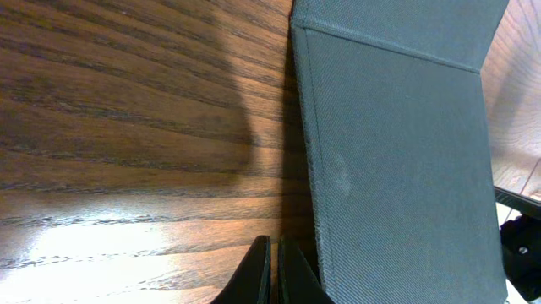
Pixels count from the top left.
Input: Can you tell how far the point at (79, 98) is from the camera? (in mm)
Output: Looks like 69 millimetres.
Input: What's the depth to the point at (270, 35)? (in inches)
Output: 3.8 inches.
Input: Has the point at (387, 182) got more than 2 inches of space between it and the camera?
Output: Yes.
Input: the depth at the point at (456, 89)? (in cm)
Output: 17.6 centimetres.
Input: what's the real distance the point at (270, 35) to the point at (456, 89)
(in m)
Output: Around 0.143 metres.
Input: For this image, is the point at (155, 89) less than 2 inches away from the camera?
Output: No.
